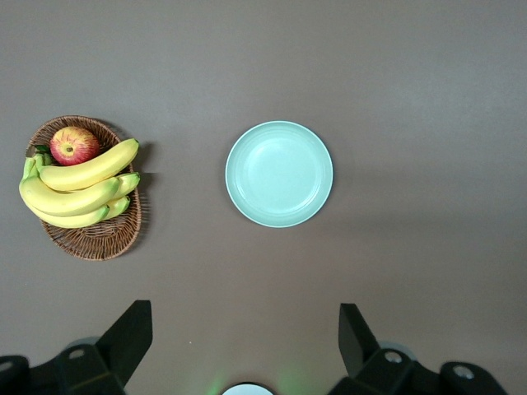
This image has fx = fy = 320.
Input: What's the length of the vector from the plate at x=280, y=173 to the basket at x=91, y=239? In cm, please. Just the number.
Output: 40.3
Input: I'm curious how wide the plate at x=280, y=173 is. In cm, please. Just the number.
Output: 20.1
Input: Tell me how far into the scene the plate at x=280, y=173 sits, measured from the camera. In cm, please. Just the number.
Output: 60.9
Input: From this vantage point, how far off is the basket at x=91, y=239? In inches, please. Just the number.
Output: 25.3
